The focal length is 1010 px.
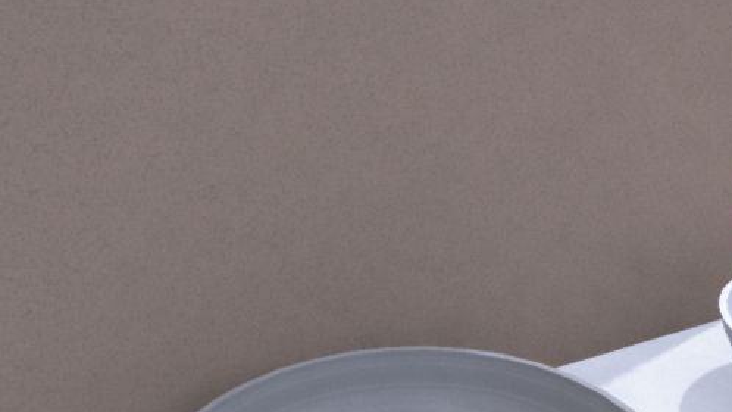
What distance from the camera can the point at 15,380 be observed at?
1.241ft

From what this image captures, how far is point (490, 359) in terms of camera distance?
1.386ft

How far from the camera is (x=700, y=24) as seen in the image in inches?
18.27

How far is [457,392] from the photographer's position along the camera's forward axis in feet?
1.390

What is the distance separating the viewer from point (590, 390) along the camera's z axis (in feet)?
1.293

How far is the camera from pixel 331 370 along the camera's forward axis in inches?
16.76

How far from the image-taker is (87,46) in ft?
1.160

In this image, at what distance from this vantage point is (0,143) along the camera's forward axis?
1.152 ft
